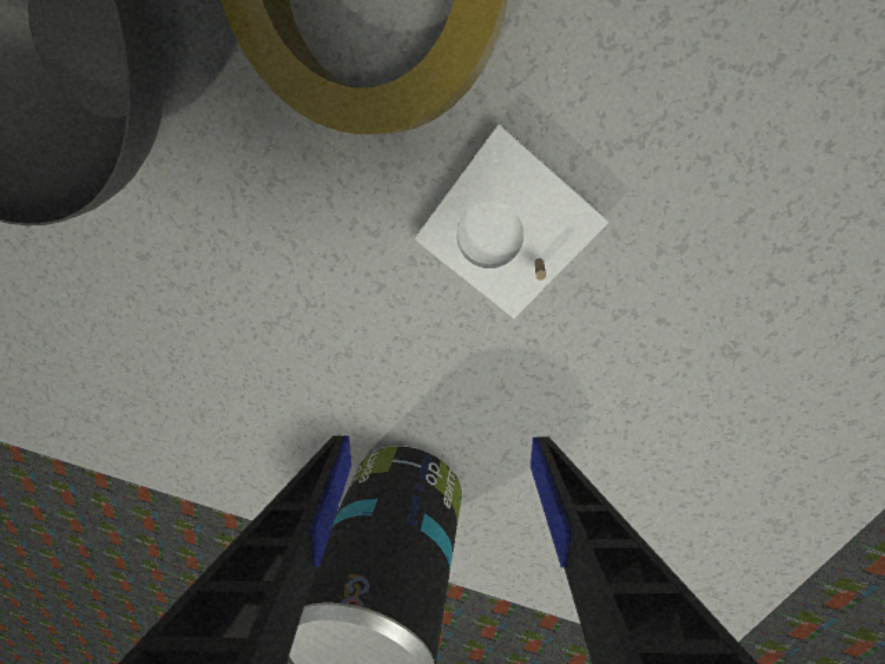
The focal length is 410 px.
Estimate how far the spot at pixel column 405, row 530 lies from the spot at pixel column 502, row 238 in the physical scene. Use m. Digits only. 0.16
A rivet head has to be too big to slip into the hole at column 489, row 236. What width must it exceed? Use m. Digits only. 0.03
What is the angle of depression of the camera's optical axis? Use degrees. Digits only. 62
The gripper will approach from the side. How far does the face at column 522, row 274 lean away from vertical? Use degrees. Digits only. 90
